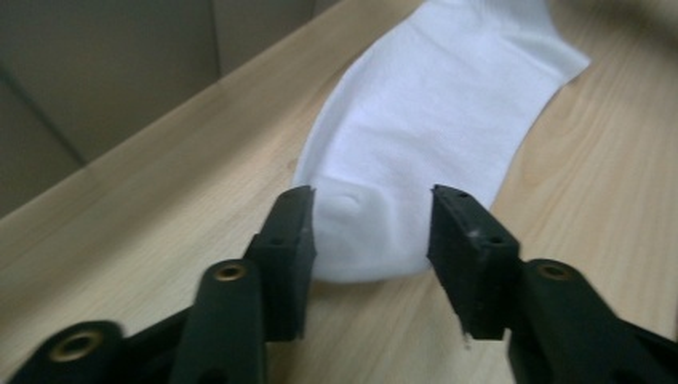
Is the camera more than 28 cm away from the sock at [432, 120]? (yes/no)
No.
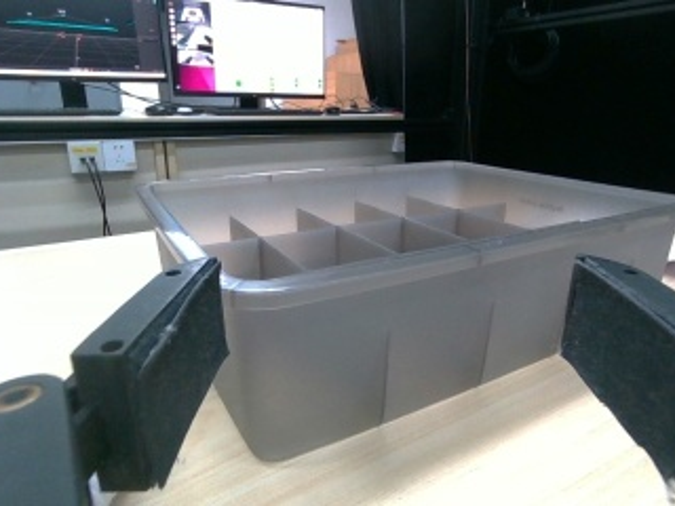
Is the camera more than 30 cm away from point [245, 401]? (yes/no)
No.
